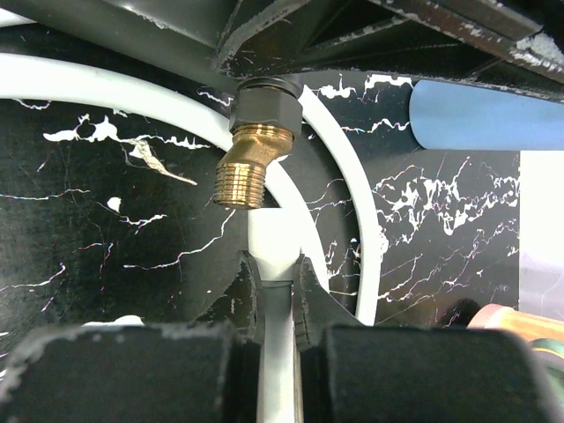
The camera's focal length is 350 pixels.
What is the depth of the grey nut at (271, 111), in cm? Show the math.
Physical size ≈ 2.7 cm
Edge pixels: (233, 108), (301, 115)
Size in pixels = √((301 - 233)² + (115 - 108)²) = 68 px
Depth = focal length × physical size / size in pixels = 350 × 2.7 / 68 = 13.9 cm
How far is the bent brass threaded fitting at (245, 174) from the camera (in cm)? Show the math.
Physical size ≈ 3.5 cm
Edge pixels: (229, 207), (269, 126)
Size in pixels = √((269 - 229)² + (207 - 126)²) = 90 px
Depth = focal length × physical size / size in pixels = 350 × 3.5 / 90 = 13.6 cm
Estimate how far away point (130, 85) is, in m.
0.14
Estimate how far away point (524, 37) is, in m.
0.07
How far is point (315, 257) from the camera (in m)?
0.21
